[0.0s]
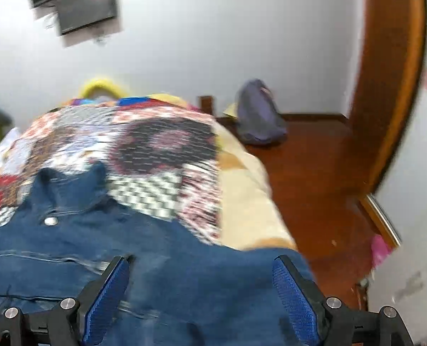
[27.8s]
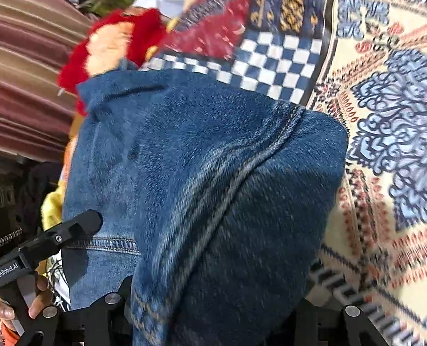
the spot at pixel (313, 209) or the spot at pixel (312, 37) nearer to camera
spot at pixel (313, 209)

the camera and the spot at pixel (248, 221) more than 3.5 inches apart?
No

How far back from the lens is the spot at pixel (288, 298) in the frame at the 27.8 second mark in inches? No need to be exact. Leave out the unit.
2

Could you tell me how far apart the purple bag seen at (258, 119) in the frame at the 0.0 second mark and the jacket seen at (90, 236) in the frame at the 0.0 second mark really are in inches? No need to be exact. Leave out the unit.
53

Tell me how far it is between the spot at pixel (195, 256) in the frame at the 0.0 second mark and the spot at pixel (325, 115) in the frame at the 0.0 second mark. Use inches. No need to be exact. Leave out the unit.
83

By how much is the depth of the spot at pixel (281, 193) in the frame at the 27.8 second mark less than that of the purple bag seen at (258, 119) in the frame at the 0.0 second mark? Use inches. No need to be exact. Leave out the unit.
55

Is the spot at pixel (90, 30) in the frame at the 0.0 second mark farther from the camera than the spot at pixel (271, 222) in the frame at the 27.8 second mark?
Yes

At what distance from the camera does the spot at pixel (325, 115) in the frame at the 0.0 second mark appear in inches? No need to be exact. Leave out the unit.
74

